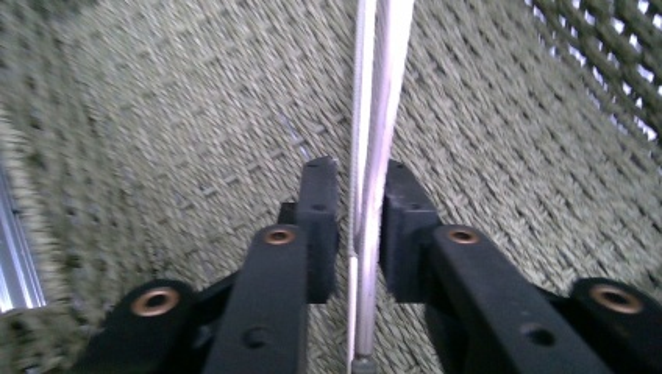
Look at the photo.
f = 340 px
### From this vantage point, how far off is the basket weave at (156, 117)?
18.8 cm

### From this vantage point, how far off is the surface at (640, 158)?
17.5 cm

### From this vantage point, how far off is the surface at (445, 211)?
17.1 cm

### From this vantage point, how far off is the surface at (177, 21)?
20.4 cm

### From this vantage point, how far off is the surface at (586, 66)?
18.4 cm

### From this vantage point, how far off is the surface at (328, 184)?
9.6 cm

